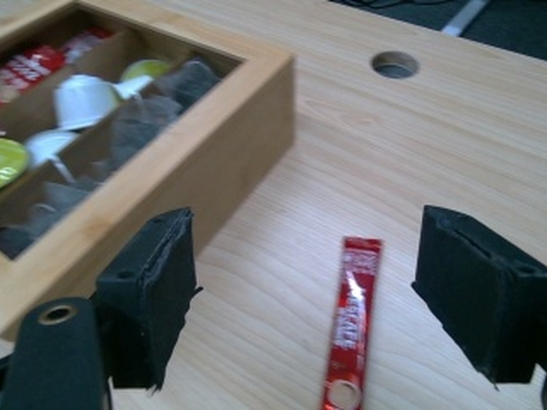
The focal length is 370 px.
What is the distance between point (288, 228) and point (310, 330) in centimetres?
7.6

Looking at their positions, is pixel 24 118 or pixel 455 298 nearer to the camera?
pixel 455 298

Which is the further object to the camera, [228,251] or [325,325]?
[228,251]

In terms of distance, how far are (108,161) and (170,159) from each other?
0.07 metres

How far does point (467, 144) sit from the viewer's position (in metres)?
0.32

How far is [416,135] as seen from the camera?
1.065ft

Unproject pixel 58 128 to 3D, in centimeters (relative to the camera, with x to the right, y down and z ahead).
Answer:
(-15.3, -5.4, 26.5)

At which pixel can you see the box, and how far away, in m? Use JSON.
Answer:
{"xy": [171, 175], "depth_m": 0.200}

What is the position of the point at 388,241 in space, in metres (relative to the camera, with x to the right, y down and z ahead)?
(0.082, 0.026, 0.264)

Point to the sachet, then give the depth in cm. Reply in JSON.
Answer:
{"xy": [351, 318], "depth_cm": 22.2}

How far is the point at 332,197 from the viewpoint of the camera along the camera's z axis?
0.29 m

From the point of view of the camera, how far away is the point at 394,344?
223 mm

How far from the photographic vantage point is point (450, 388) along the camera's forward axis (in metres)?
0.21

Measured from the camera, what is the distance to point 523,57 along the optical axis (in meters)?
0.39

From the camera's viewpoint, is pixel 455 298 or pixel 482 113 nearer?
pixel 455 298

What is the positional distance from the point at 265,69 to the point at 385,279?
0.16m

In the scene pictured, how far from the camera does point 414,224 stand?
0.27 metres

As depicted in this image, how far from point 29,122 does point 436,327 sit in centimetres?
31.2

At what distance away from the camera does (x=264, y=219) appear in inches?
10.98
